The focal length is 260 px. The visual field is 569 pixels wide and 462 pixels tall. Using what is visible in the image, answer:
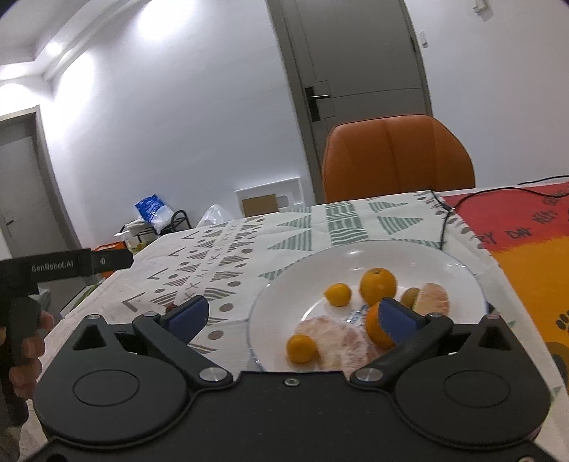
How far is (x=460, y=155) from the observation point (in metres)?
0.641

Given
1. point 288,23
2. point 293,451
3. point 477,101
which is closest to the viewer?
point 293,451

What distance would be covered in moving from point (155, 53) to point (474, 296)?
7.196 ft

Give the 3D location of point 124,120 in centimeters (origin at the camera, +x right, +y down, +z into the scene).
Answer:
(-133.4, -91.1, 166.3)

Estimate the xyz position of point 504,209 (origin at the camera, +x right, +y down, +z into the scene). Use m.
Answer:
(0.379, -0.045, 0.360)

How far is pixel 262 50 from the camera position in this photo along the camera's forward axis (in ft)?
4.559

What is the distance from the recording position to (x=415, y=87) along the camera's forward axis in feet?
4.469

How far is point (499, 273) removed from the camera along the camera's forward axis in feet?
0.699

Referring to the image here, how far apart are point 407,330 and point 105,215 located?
2680 millimetres

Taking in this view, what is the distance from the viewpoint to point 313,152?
5.397ft

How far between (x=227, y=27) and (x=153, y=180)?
4.187 ft

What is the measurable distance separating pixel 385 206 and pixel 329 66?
4.434 ft

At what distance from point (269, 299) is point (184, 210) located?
188.5 cm

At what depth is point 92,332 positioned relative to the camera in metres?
0.068

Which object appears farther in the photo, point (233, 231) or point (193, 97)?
point (193, 97)

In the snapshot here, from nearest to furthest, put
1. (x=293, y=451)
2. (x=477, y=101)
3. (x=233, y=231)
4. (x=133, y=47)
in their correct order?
1. (x=293, y=451)
2. (x=233, y=231)
3. (x=477, y=101)
4. (x=133, y=47)

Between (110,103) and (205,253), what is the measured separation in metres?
2.074

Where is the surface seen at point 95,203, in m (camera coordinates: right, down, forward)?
(-1.877, -0.301, 2.020)

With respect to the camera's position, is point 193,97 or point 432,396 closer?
point 432,396

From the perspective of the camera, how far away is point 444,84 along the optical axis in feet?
3.649

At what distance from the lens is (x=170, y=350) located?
2.54 inches

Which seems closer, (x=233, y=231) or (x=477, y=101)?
(x=233, y=231)

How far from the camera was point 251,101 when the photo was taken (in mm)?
1547
